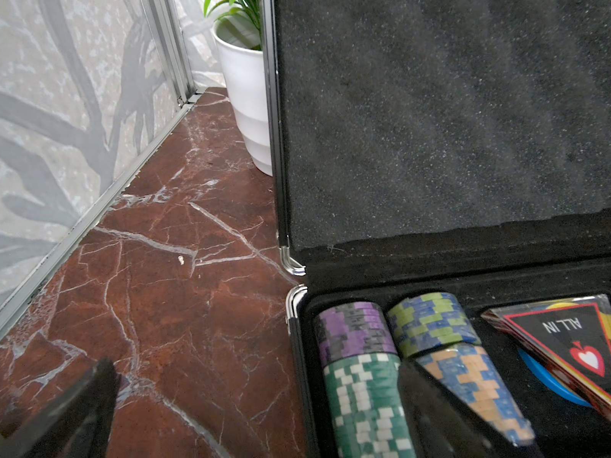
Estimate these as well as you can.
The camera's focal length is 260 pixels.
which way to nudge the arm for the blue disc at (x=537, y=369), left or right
My answer: right.
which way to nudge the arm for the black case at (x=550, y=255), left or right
My answer: right.
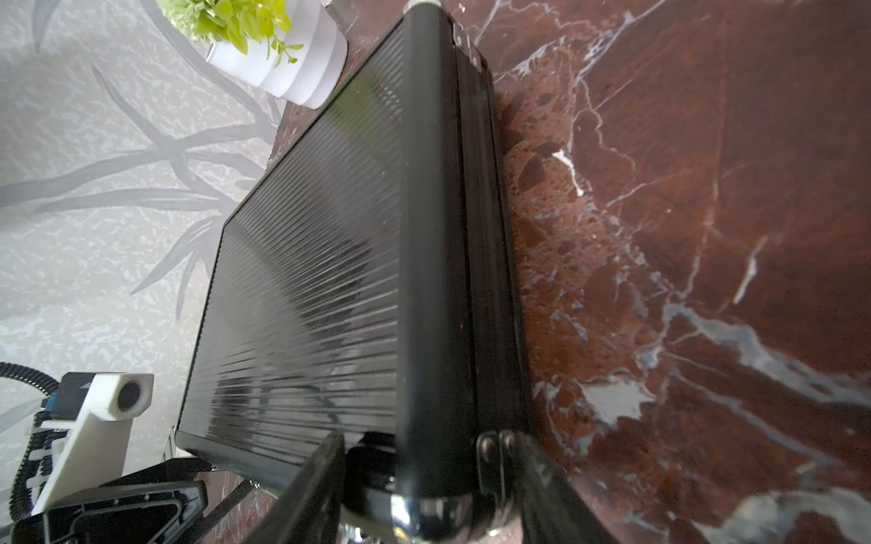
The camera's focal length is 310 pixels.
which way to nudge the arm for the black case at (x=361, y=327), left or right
My answer: left.
